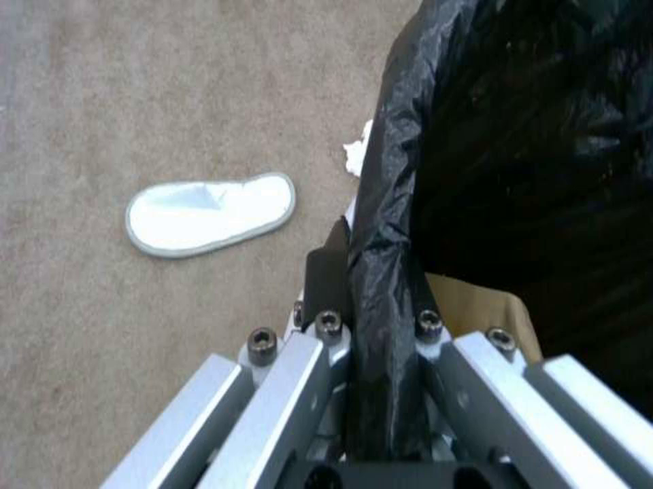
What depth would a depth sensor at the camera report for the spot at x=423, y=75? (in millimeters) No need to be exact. Approx. 113 mm
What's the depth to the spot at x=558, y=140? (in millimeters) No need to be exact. Approx. 188 mm
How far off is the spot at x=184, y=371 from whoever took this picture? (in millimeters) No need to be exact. Approx. 458 mm
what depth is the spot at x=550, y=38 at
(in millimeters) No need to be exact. Approx. 159 mm
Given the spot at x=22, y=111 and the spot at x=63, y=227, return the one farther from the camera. The spot at x=22, y=111
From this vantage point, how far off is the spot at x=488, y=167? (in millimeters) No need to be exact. Approx. 196 mm
